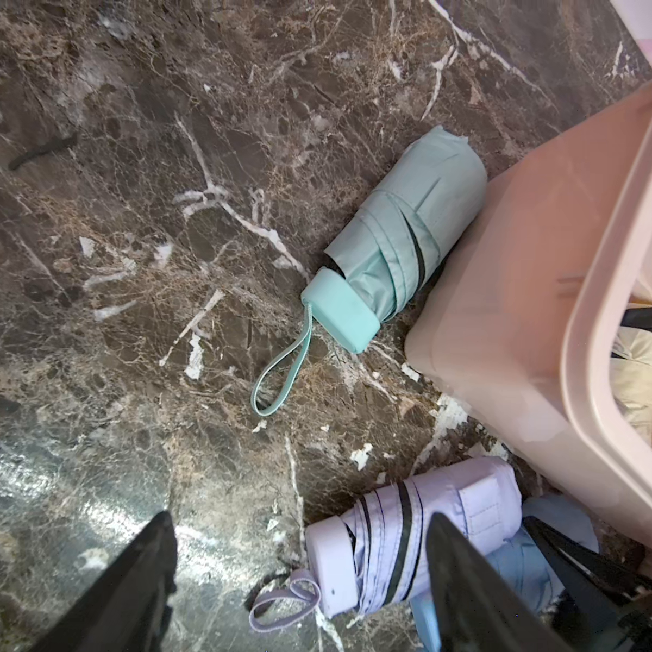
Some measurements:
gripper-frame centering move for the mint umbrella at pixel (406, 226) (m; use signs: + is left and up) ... (-0.069, 0.035)
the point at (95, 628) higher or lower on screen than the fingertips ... lower
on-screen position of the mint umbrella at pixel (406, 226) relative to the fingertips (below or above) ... above
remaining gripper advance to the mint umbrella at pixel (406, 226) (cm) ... 17.5
